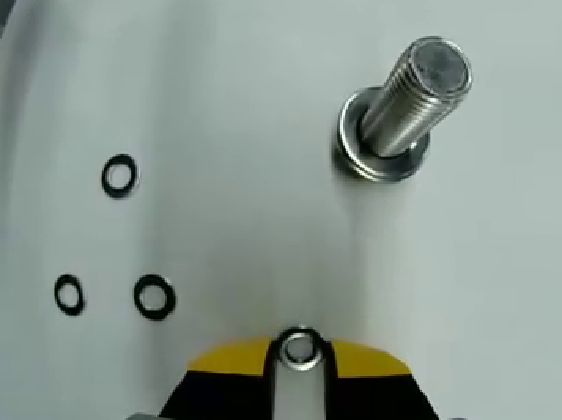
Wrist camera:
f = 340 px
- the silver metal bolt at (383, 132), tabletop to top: 6.6 cm
